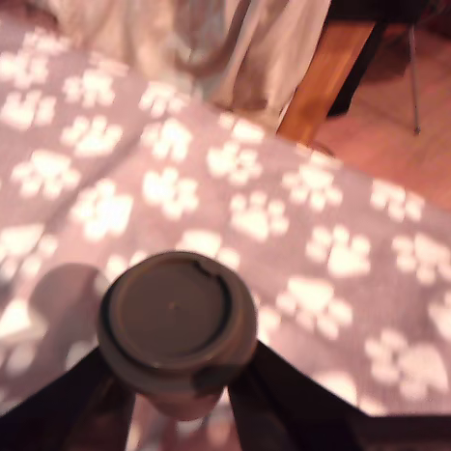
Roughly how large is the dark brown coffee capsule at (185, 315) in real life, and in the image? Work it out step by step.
True size ≈ 3.3 cm
Opposite edges: (130, 387), (224, 266)
Apparent size = √((224 − 130)² + (387 − 266)²) = 153 px
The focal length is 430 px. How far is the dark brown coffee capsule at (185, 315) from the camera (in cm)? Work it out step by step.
Depth = focal length × true size ÷ apparent size = 430 × 3.3 ÷ 153 = 9.3 cm
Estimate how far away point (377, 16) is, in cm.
32.8
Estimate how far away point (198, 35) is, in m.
0.420
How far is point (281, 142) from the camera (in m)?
0.273
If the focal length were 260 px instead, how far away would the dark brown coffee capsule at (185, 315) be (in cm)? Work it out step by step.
Depth = focal length × true size ÷ apparent size = 260 × 3.3 ÷ 153 = 5.6 cm
